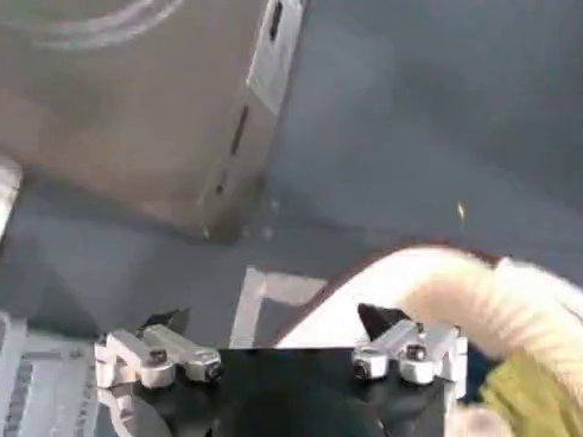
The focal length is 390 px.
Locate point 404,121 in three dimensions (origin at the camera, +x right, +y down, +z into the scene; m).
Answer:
(0.160, -0.138, 0.576)

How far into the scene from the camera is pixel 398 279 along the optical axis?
1.206 ft

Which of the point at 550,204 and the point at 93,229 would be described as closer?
the point at 550,204

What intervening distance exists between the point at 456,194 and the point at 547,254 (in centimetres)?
12.0

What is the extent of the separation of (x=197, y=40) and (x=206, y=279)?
0.358m

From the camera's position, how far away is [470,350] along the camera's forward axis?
446mm

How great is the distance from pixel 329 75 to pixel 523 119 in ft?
0.938

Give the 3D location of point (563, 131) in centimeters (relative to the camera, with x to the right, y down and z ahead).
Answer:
(32.2, -10.3, 49.2)

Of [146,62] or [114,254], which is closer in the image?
[146,62]

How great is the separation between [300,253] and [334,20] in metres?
0.401

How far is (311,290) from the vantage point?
0.557m

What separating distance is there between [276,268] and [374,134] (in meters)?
0.246

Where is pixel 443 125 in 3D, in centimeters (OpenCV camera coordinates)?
(20.5, -12.7, 55.2)

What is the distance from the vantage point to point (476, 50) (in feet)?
1.842

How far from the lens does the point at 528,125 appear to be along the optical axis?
50.9cm

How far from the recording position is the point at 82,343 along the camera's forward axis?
23.48 inches

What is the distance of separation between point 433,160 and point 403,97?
4.38 inches

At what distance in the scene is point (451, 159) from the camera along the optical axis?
534mm

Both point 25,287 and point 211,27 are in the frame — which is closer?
point 211,27

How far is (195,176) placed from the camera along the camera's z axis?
0.503 metres

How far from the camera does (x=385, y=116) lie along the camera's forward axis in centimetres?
59.1
